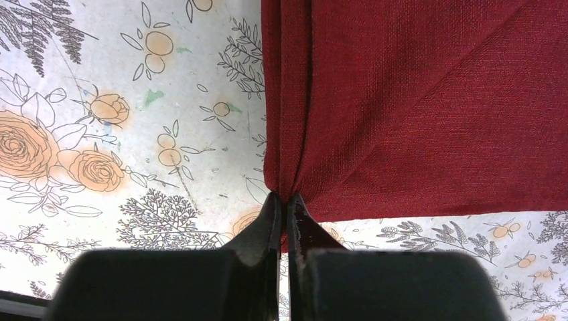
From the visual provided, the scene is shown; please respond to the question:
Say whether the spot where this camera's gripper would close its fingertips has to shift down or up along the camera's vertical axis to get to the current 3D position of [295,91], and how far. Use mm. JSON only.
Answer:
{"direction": "up", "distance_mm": 54}

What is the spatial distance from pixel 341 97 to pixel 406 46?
0.04 m

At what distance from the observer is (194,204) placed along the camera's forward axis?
18.1 centimetres

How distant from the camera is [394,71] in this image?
0.486 feet

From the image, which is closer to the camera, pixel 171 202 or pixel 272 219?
pixel 272 219

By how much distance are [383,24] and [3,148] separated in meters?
0.21

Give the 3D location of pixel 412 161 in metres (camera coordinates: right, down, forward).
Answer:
(0.076, -0.001, 0.174)

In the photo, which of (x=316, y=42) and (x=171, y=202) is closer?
(x=316, y=42)

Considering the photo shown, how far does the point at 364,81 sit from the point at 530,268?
22.5 centimetres

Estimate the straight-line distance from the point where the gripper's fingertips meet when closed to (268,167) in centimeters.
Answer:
2.7

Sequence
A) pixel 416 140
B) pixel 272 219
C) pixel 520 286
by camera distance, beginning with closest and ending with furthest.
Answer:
pixel 272 219, pixel 416 140, pixel 520 286

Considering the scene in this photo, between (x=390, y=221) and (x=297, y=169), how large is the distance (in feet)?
0.30

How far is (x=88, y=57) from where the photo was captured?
5.52 inches

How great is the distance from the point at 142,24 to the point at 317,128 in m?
0.10

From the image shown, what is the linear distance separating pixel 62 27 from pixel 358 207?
7.22 inches

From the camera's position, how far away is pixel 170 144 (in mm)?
163

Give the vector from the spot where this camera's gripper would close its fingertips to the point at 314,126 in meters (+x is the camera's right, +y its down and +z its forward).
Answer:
(0.015, -0.038, 0.000)

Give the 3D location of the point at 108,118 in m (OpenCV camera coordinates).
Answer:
(-0.095, -0.025, 0.153)

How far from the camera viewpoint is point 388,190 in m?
0.18

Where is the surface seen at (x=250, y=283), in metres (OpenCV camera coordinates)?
(-0.006, 0.019, 0.046)

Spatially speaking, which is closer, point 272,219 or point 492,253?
point 272,219

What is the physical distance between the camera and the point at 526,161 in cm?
18.4

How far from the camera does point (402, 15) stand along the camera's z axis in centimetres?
13.8

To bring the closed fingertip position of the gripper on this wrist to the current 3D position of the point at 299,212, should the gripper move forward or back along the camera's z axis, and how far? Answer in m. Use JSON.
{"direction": "back", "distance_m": 0.036}

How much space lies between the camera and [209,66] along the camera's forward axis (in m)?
0.15

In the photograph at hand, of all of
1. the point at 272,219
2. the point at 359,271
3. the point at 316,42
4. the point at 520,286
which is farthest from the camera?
the point at 520,286

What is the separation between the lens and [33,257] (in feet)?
0.61
